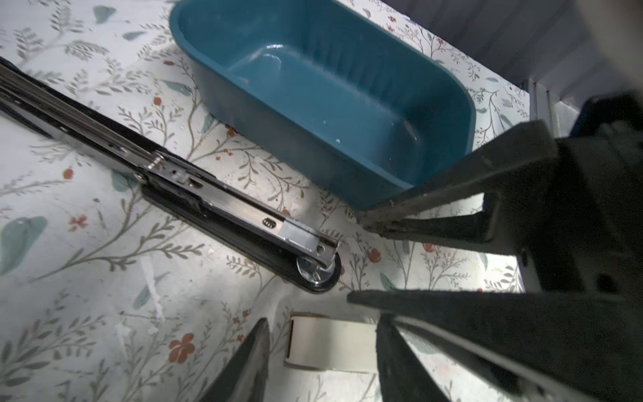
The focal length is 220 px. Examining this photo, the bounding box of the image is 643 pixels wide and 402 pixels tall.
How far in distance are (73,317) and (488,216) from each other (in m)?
0.22

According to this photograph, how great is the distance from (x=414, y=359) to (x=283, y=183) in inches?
6.13

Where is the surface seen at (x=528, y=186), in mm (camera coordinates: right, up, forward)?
(76, 5, 83)

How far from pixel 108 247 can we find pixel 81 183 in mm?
50

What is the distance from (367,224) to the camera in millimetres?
121

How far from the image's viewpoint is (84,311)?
12.8cm

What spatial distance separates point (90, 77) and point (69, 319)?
0.607 ft

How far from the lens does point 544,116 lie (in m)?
0.39

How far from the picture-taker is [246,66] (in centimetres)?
24.3

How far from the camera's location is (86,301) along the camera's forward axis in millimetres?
130

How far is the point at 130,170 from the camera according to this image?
14.7 cm

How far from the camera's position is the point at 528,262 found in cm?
10.3

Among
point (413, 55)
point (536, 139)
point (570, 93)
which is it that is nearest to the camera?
point (536, 139)

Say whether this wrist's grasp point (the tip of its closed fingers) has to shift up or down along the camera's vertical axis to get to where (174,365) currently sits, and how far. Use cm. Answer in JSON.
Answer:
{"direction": "down", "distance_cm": 3.6}

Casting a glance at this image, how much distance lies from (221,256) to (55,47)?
0.23 meters

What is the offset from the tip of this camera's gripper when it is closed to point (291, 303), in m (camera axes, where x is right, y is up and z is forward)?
(-0.021, -0.017, 0.065)

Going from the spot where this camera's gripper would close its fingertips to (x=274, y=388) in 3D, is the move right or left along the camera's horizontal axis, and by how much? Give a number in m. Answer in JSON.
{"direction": "left", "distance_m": 0.028}

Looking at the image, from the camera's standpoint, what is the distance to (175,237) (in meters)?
0.16

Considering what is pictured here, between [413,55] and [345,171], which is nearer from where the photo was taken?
[345,171]

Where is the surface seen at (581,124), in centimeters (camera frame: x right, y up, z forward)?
(9.7, 2.7, 8.4)

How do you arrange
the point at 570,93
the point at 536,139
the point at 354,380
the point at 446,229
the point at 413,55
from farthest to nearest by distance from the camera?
the point at 570,93 → the point at 413,55 → the point at 354,380 → the point at 446,229 → the point at 536,139

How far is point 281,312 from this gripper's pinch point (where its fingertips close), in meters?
0.07

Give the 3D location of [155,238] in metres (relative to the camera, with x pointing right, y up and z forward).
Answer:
(-0.114, -0.024, 0.154)

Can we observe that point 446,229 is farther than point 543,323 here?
Yes

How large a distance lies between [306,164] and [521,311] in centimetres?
14.9

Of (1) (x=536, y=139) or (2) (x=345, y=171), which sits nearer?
(1) (x=536, y=139)

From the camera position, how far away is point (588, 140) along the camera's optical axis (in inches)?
2.79
